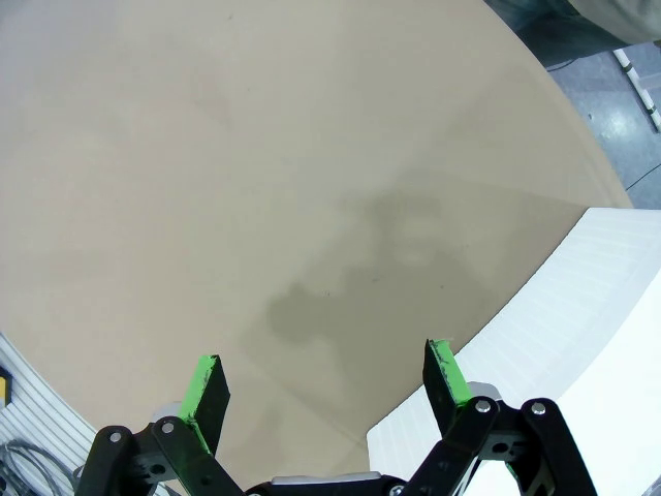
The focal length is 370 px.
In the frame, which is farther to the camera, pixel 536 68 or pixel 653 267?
pixel 536 68

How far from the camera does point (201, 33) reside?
0.868ft

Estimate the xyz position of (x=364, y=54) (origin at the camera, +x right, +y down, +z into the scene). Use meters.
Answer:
(0.027, -0.164, 0.274)

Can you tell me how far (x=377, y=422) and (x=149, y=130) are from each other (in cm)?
33.7

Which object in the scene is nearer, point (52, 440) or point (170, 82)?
point (170, 82)

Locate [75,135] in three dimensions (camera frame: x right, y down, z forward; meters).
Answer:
(-0.234, -0.109, 0.274)

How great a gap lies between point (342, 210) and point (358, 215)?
0.046ft

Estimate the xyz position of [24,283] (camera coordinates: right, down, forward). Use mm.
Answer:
(-322, 30, 297)

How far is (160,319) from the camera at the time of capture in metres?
0.308

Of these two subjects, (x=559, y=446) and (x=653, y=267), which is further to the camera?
(x=653, y=267)

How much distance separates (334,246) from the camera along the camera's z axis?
30.2cm

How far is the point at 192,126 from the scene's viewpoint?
0.918ft

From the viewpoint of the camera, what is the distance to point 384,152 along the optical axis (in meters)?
0.290

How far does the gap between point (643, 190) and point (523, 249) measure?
4.761ft

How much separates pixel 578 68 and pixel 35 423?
1.879 meters

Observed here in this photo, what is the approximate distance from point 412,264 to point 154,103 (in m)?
0.258

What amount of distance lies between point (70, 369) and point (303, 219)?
29.5 cm

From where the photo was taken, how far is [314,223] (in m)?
0.299

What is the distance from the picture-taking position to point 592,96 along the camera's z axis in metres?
1.089

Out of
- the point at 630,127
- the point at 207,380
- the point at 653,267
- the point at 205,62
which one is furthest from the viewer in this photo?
the point at 630,127

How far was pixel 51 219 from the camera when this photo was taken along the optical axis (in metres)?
0.287

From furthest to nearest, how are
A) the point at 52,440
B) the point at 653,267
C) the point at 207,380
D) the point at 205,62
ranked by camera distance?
the point at 52,440
the point at 205,62
the point at 653,267
the point at 207,380

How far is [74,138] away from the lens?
275 mm
